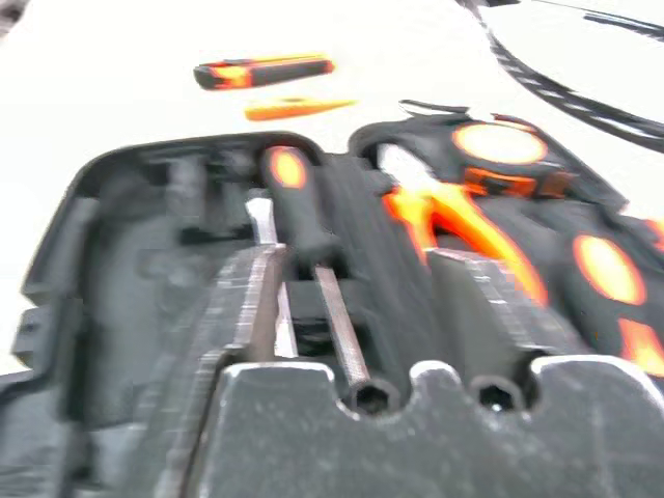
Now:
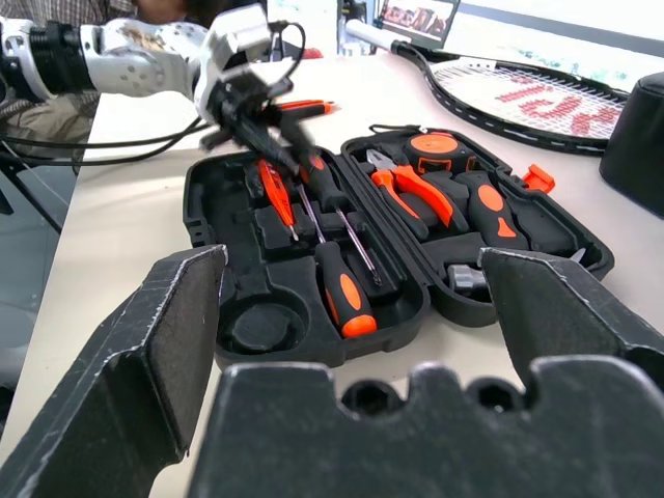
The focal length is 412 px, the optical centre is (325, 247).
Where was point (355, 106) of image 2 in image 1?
[375, 65]
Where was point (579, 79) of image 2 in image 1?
out of view
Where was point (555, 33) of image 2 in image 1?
out of view
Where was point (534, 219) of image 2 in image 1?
out of view
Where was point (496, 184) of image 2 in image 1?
[608, 231]
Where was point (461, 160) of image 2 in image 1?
[545, 179]
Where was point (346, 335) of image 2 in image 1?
out of view
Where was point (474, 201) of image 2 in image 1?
[574, 272]
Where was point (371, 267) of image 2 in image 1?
hidden
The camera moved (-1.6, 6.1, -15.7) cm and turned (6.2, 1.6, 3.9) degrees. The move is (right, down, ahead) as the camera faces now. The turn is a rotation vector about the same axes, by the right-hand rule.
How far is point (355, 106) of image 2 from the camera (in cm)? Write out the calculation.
In image 1: (375, 65)
Lens distortion: small
With the camera's turn undone = (375, 65) rotated by (-6.2, -1.6, -3.9) degrees = (351, 114)
Shift in y = 114 - 106 = 8 px, too small to triangulate
Depth: about 58.5 cm
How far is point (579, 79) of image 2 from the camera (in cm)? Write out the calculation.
In image 1: out of view, so can't triangulate
Depth: about 60.3 cm
